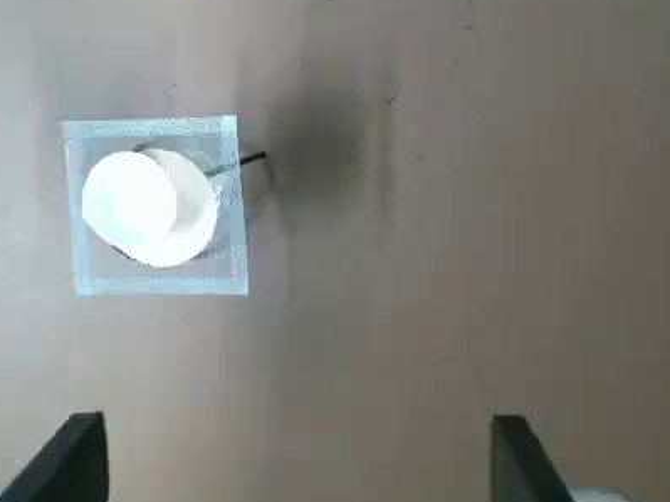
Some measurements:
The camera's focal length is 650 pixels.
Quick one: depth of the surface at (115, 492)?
25.9 in
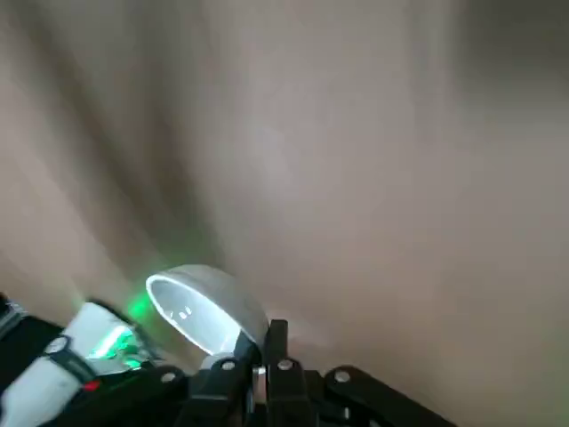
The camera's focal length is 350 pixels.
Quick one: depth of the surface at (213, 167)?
15.2 in
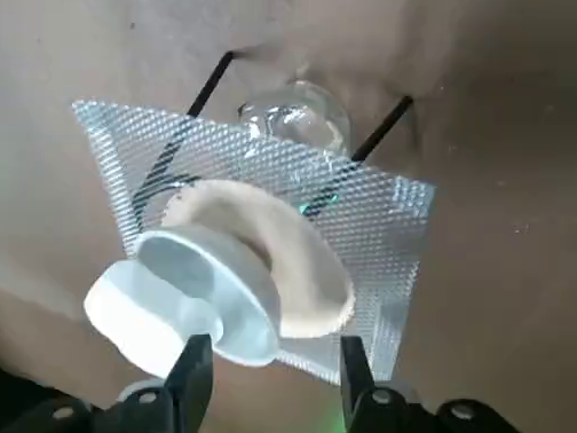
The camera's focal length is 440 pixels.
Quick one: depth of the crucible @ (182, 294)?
5.7 in
